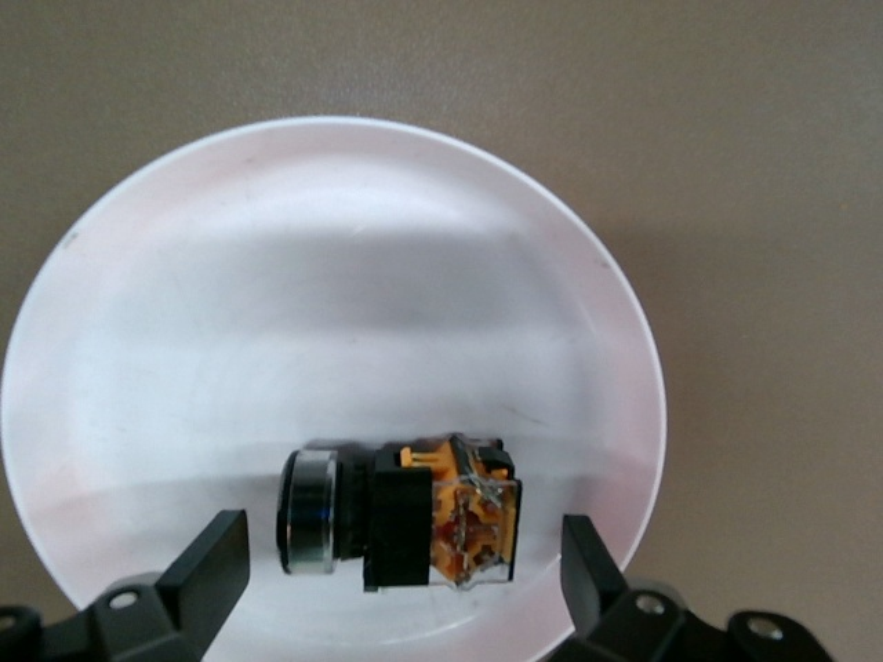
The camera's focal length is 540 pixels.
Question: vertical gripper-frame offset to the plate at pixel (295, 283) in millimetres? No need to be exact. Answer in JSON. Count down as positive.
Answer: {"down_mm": -75}

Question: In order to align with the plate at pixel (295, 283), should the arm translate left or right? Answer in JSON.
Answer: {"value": "left"}

